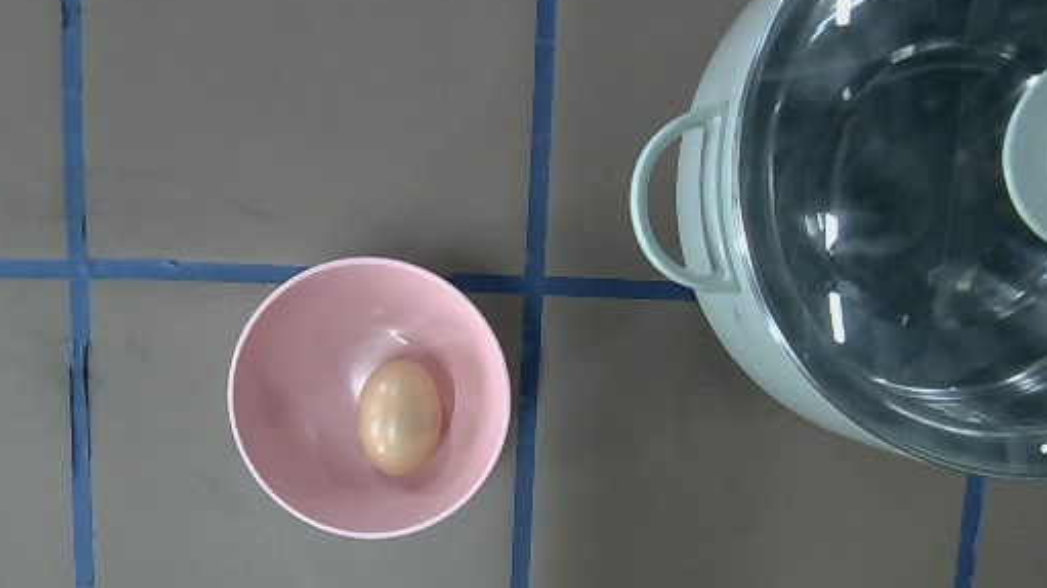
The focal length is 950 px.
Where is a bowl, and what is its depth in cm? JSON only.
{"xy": [353, 314], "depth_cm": 47.7}
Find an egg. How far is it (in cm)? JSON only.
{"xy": [400, 410], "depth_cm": 47.2}
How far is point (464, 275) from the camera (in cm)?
49.1
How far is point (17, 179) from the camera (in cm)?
48.9
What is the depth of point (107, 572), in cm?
51.9
